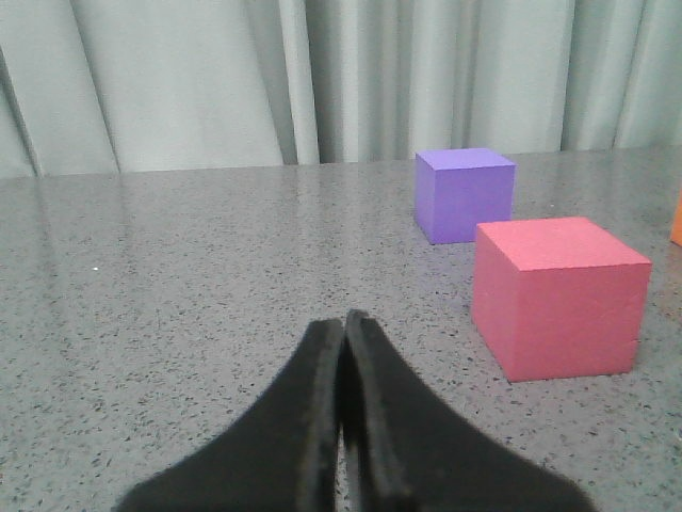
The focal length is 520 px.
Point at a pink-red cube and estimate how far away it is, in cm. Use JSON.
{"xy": [559, 287], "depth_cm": 23.1}
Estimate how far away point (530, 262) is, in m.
0.233
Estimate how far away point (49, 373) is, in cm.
26.8
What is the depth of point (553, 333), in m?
0.240
